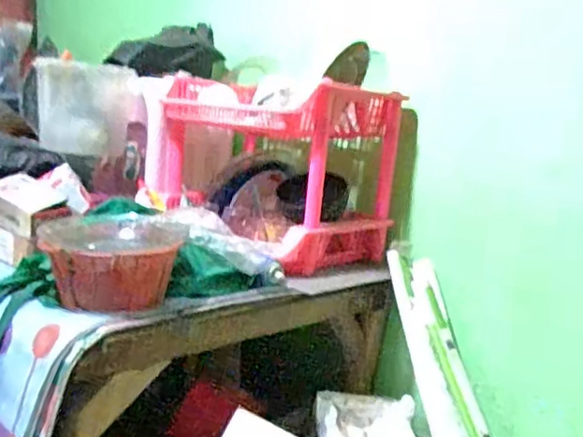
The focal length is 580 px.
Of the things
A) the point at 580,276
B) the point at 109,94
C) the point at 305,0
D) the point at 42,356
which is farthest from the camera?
the point at 305,0

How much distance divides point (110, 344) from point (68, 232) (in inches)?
7.05

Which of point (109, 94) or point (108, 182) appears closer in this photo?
point (109, 94)

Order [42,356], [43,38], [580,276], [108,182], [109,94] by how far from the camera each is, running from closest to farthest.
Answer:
1. [42,356]
2. [580,276]
3. [109,94]
4. [108,182]
5. [43,38]

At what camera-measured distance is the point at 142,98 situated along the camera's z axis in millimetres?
1277

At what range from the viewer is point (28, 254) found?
3.181 ft

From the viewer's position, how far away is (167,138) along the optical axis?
130.0cm

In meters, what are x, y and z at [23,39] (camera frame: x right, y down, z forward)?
(-0.918, -0.613, 2.018)

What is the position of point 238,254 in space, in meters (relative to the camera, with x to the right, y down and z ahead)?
(-0.086, 0.058, 0.947)

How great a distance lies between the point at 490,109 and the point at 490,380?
494 millimetres

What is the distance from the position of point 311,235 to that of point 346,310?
232mm

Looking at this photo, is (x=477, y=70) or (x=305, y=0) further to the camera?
(x=305, y=0)

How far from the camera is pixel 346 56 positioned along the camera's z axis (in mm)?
1044

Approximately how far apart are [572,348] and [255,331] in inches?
21.23

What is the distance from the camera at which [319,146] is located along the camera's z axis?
1027mm

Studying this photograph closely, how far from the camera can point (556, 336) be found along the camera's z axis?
0.96m

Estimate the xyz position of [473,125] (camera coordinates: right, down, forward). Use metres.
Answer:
(0.323, -0.164, 1.028)

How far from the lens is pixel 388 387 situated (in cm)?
123.7

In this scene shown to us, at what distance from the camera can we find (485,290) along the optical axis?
1035mm

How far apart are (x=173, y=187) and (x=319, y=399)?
0.56 m

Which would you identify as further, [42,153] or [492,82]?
[42,153]

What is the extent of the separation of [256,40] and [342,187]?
4.603 ft

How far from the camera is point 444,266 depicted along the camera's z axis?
1.12m
